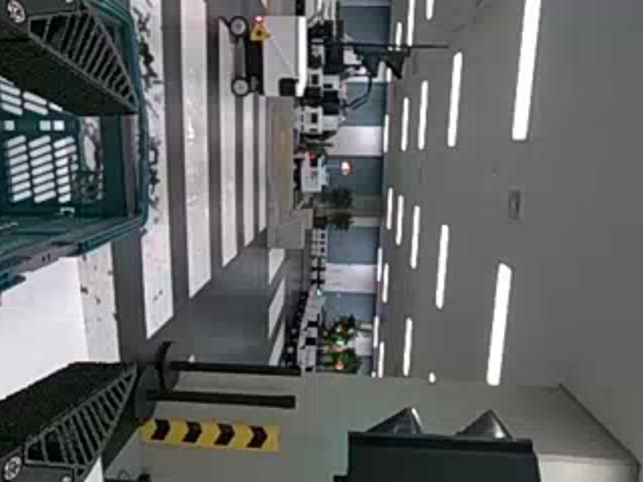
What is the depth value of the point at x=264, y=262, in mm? 6386
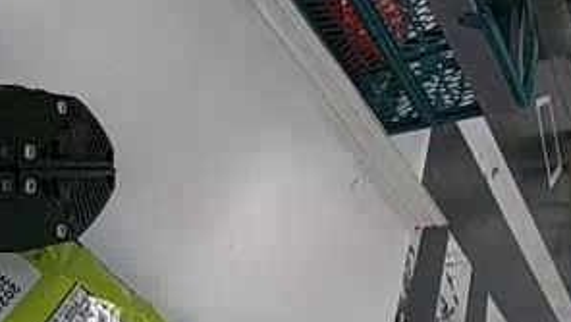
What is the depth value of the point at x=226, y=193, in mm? 327
